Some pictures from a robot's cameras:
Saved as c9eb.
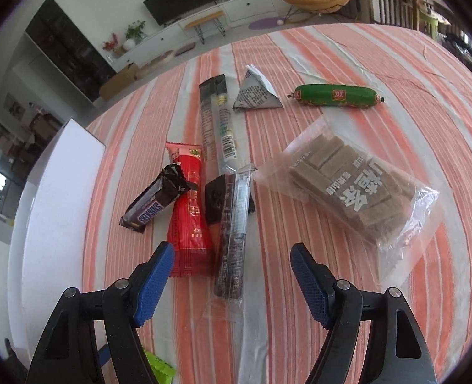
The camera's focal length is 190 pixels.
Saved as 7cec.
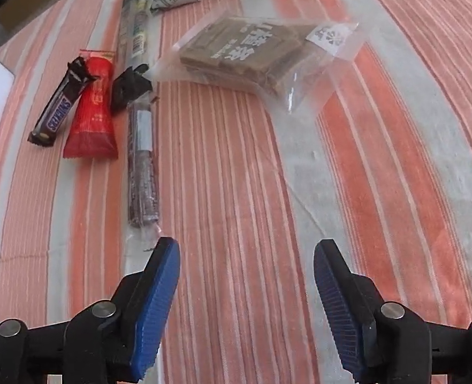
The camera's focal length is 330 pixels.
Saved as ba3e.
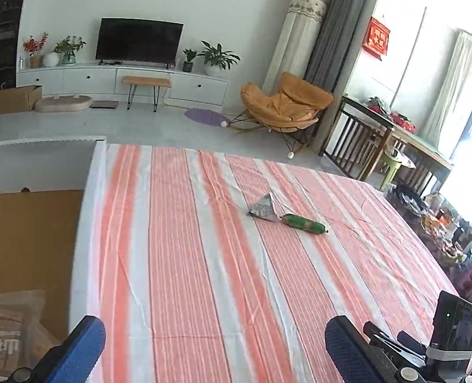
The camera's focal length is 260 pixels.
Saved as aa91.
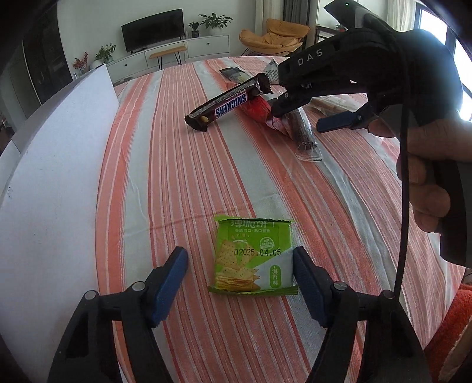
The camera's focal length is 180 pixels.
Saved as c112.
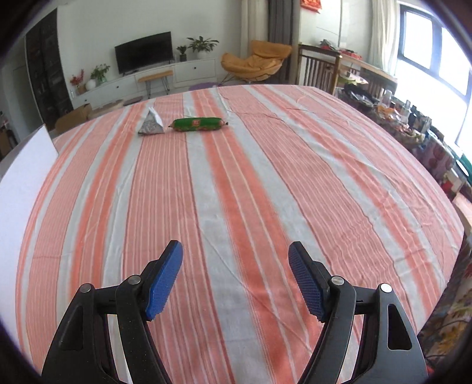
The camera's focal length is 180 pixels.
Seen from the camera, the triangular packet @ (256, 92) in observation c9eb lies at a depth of 18 cm.
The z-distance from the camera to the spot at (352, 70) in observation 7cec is 19 cm.
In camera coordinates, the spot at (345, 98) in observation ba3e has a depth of 239 cm.
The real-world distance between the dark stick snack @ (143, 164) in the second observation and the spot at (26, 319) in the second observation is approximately 16 cm.
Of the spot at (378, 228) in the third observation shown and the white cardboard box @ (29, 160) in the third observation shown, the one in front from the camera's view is the white cardboard box @ (29, 160) in the third observation shown.
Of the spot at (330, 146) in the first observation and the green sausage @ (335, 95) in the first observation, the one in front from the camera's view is the spot at (330, 146) in the first observation.
